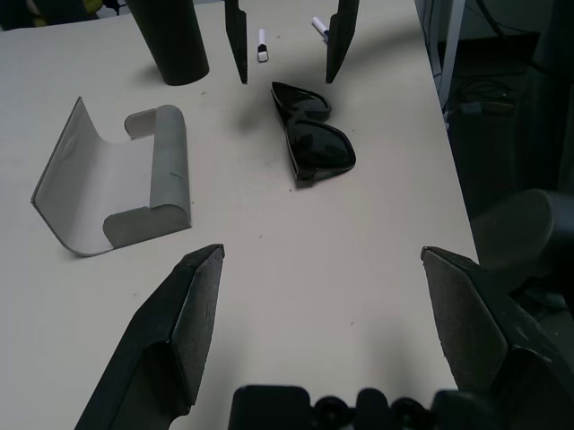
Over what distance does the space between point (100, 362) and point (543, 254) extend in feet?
1.247

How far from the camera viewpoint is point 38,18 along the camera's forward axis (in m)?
1.413

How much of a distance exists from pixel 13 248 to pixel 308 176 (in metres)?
0.227

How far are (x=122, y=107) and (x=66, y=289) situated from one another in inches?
10.32

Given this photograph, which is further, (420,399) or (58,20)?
(58,20)

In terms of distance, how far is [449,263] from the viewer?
0.100 metres

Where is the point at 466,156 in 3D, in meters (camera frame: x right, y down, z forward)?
(0.728, -0.236, 1.426)

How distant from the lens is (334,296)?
19.0 cm

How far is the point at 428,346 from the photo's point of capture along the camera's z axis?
0.162 metres

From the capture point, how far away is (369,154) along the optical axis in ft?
0.893

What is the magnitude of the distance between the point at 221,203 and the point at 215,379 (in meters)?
0.128

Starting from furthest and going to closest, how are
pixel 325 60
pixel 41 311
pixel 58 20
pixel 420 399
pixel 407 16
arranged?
pixel 58 20 > pixel 407 16 > pixel 325 60 > pixel 41 311 > pixel 420 399

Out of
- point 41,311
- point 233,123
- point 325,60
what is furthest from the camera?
point 325,60

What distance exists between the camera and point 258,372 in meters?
0.167

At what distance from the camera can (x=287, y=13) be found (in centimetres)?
57.4

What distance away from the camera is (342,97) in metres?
0.344

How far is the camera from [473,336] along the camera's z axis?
8.4 centimetres

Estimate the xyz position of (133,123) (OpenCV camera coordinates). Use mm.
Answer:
(-147, -87, 334)

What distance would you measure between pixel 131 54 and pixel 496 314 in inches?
24.72

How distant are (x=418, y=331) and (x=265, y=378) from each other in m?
0.076

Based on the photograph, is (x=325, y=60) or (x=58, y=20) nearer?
(x=325, y=60)

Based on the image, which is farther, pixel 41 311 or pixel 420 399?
pixel 41 311

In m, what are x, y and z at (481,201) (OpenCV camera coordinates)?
(0.686, -0.047, 1.243)
